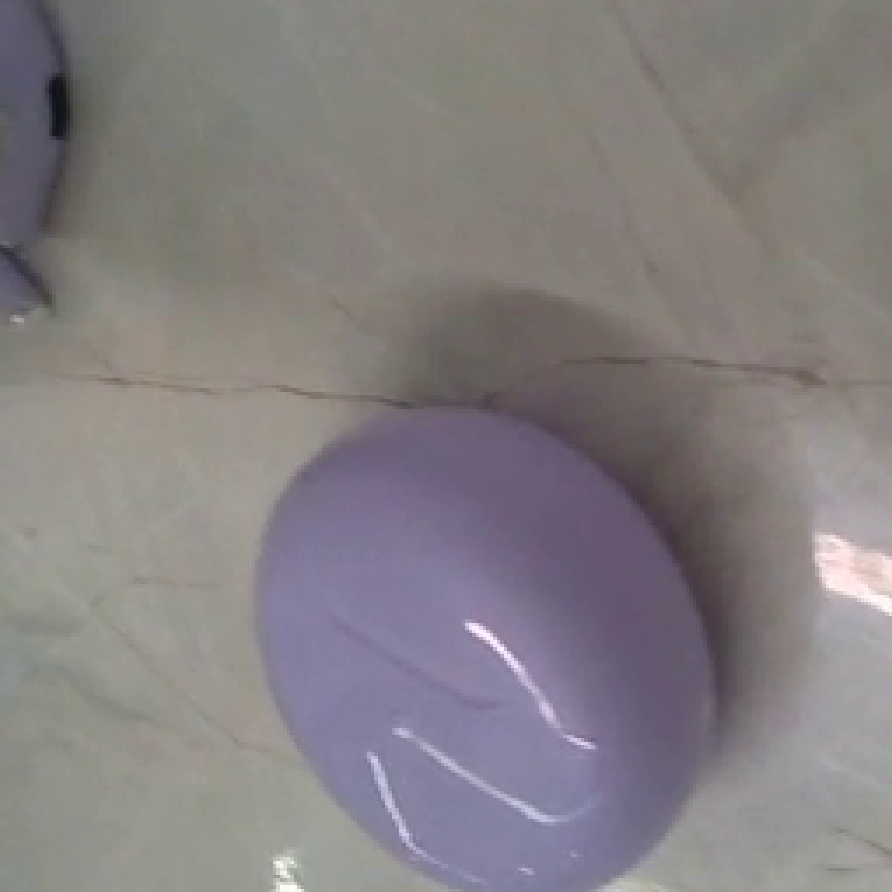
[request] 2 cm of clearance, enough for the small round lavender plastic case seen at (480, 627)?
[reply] no
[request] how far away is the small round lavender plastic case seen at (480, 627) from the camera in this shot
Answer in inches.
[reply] 4.7 in
